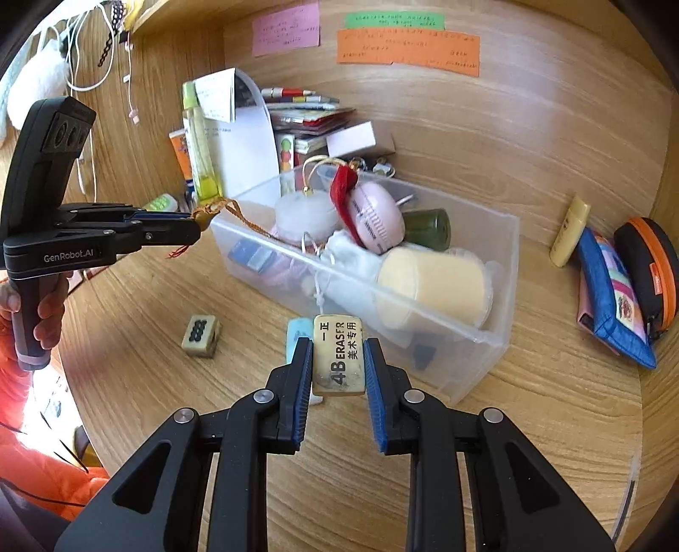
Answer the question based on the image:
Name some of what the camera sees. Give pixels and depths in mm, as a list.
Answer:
- cream eraser [338, 354]: 119 mm

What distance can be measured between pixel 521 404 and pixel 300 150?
36.9 cm

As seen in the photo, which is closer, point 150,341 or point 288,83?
point 150,341

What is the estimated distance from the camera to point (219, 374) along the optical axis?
0.182 m

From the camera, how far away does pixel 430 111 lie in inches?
11.30

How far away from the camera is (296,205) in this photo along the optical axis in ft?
0.815

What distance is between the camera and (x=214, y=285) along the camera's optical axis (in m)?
0.255

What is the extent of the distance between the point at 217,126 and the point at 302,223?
272 millimetres

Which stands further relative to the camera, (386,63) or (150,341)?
(386,63)

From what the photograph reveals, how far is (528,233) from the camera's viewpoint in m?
0.309

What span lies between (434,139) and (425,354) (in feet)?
1.000

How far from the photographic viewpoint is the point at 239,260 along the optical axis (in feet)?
0.744

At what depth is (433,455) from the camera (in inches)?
2.07

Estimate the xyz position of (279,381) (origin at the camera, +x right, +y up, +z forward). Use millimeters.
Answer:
(-20, -36, 88)

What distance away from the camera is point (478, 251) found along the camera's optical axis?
0.805ft

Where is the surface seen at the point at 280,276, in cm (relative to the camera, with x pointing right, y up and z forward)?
(-4.2, 0.4, 19.8)

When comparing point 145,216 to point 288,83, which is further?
point 288,83

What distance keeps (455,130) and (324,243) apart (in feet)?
0.815
